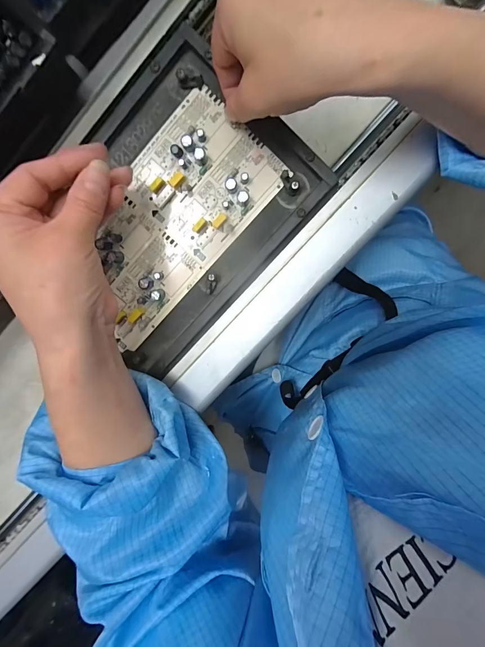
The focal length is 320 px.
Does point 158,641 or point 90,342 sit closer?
point 90,342

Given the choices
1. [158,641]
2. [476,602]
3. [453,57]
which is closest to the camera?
[476,602]

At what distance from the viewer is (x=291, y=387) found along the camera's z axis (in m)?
0.389

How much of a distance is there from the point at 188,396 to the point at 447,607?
213 mm

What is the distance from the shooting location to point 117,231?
0.908ft

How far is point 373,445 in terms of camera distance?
193 mm

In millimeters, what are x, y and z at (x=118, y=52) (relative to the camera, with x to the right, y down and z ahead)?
(-96, -210, 250)

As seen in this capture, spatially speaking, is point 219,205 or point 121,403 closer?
point 121,403

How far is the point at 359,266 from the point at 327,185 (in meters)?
0.214

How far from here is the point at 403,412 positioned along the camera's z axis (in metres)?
0.207

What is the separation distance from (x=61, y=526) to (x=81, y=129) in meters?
0.308

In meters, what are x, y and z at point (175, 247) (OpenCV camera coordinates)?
(-0.058, -0.065, 0.279)

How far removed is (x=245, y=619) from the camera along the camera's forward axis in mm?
229

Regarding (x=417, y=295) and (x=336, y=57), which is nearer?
(x=336, y=57)

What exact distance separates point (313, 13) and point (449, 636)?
0.295 meters

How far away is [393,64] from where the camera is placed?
163 millimetres

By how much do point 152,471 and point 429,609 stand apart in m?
0.168

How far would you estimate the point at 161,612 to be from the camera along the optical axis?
0.230 m

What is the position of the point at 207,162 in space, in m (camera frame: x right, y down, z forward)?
(-0.028, -0.133, 0.266)

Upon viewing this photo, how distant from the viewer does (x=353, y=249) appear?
0.873 feet

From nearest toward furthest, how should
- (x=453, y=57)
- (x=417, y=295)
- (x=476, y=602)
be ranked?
(x=476, y=602), (x=453, y=57), (x=417, y=295)

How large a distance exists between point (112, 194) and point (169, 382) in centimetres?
16.3

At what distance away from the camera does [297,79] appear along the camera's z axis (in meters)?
0.177
